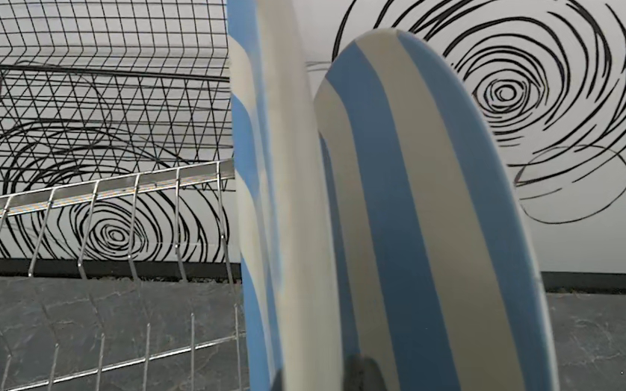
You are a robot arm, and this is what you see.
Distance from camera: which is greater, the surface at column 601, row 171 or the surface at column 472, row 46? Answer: Comparing how far the surface at column 601, row 171 and the surface at column 472, row 46 are from the camera, the farther is the surface at column 601, row 171.
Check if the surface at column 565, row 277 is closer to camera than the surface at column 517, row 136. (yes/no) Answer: No.
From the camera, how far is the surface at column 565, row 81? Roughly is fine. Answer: The distance from the camera to the surface at column 565, row 81 comes out to 47 cm.
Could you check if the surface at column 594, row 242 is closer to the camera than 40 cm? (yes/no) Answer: No.
